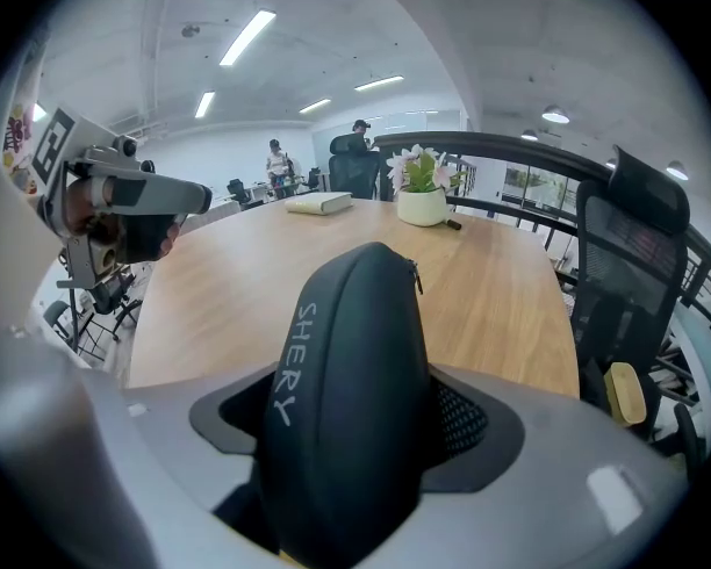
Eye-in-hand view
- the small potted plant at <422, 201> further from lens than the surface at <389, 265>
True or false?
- true
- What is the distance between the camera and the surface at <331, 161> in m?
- 1.34 m
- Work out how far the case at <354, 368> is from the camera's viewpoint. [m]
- 0.07 m
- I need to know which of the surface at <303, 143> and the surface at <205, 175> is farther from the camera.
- the surface at <303, 143>
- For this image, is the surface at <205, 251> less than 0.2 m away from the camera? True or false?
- false
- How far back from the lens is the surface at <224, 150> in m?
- 3.57 m
